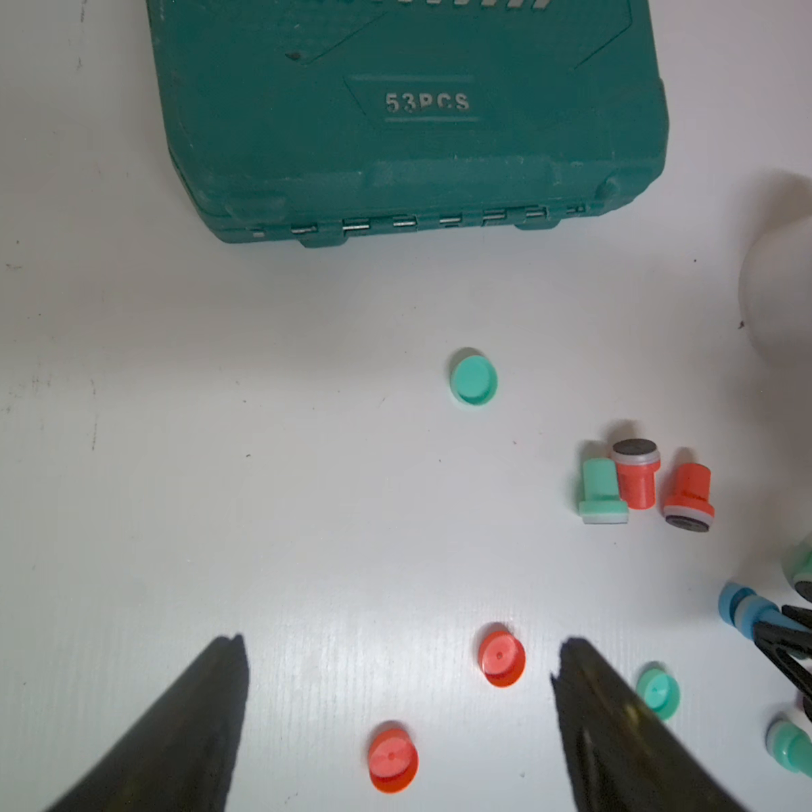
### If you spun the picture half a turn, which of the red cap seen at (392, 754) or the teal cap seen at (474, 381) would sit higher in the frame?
The red cap

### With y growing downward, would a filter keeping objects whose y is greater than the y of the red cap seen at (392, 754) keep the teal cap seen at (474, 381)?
No

